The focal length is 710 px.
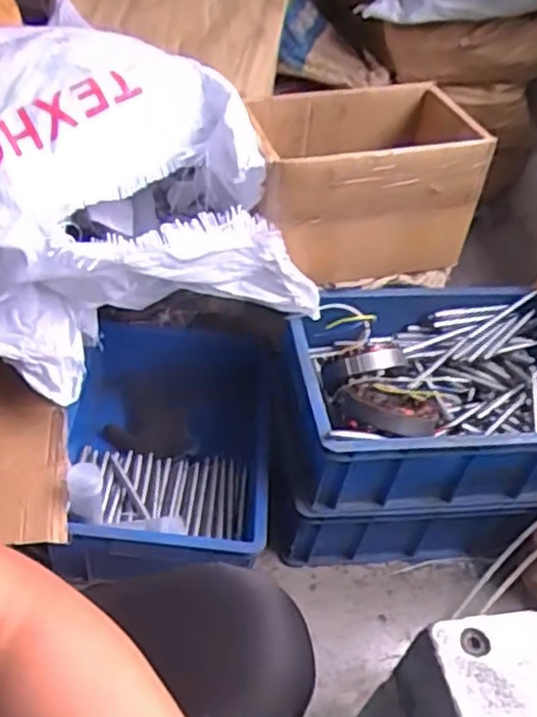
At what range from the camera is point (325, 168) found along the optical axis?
0.93 metres

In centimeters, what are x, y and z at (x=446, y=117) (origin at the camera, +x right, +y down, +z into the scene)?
(26.7, -36.1, 112.5)

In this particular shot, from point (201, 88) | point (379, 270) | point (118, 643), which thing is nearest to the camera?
point (118, 643)

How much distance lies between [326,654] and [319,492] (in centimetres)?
23.6

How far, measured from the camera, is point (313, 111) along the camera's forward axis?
1.07m

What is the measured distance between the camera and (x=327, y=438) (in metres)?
0.85

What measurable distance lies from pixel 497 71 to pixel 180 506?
1112 mm

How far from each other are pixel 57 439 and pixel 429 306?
1.927 ft

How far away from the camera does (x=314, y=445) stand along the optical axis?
897 mm

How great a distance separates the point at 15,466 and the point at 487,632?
64.7 centimetres

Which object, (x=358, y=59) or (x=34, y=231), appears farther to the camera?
(x=358, y=59)

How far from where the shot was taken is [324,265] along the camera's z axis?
1057 mm

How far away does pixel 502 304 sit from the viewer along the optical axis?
1115 millimetres

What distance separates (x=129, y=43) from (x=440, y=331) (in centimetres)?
62.2

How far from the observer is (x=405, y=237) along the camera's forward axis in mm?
1048

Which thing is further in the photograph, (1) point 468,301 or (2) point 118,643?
(1) point 468,301

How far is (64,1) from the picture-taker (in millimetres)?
1459

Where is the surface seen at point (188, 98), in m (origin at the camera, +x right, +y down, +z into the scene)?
(-0.108, -0.347, 0.971)

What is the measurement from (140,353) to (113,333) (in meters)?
0.06

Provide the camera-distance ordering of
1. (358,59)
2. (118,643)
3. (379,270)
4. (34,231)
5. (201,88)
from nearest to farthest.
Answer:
(118,643) < (34,231) < (201,88) < (379,270) < (358,59)

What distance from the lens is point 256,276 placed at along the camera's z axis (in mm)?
948

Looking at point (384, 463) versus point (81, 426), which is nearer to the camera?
point (384, 463)

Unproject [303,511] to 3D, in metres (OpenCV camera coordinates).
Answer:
(0.046, 0.206, 0.948)
